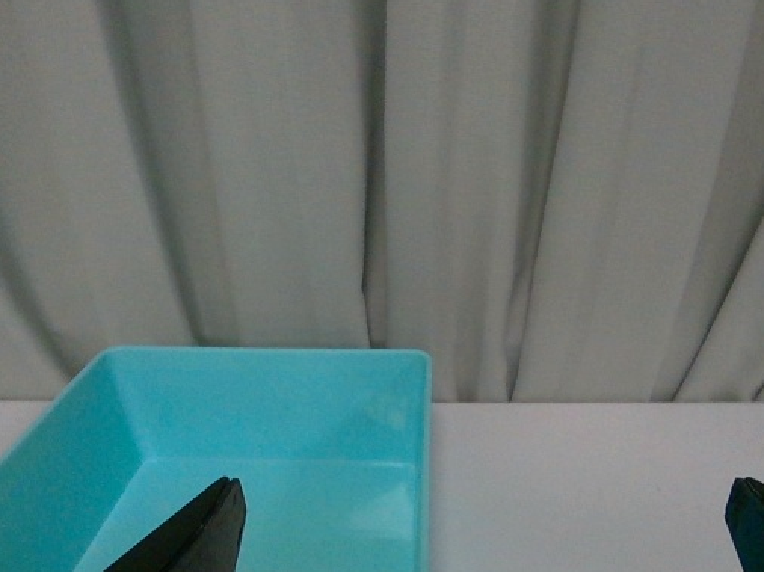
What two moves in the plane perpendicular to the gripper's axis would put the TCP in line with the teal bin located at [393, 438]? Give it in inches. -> left: 1.2, down: 8.6
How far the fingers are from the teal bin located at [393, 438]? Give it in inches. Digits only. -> 14.5
